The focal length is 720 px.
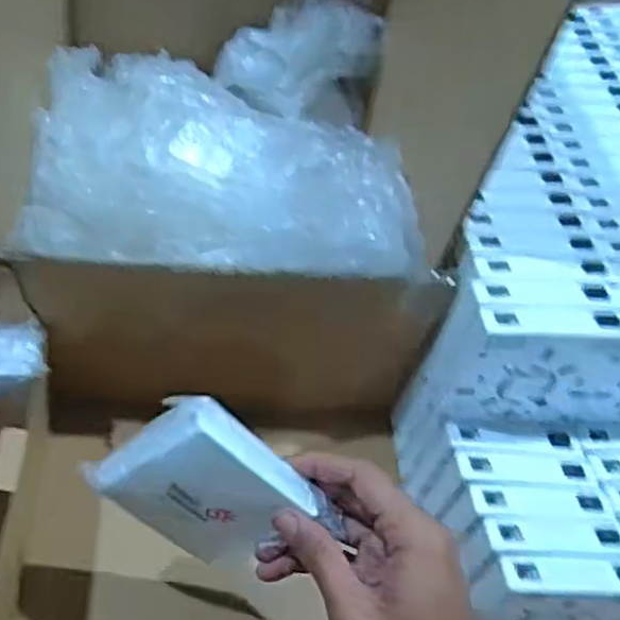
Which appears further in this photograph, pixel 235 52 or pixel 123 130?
pixel 235 52

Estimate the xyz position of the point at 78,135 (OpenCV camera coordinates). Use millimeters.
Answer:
(-170, -127, 501)

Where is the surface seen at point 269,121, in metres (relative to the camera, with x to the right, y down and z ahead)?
(-0.037, -0.148, 0.569)

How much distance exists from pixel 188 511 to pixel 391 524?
107 millimetres

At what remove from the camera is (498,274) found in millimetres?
457

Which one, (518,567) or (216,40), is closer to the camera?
(518,567)

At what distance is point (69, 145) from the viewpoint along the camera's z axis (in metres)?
0.493

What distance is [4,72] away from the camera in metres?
0.485

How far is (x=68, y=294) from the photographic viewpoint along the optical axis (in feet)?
1.479

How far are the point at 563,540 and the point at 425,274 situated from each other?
173mm

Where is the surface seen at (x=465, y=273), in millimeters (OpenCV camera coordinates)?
(89, -22, 464)

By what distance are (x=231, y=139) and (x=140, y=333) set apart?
0.505ft

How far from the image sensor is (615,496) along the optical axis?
0.474 meters

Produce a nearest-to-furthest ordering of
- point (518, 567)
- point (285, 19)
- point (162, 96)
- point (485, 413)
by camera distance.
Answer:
point (518, 567) → point (485, 413) → point (162, 96) → point (285, 19)

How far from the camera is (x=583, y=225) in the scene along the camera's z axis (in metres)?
0.504

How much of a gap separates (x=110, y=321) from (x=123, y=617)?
0.632ft

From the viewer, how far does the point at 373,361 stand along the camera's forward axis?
0.568 meters

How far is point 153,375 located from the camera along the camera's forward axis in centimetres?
52.3

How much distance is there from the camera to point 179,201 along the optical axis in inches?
18.72

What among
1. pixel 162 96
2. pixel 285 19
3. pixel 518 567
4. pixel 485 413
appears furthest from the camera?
pixel 285 19

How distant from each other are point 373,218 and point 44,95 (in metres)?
0.268

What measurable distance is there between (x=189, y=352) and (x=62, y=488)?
0.444 feet
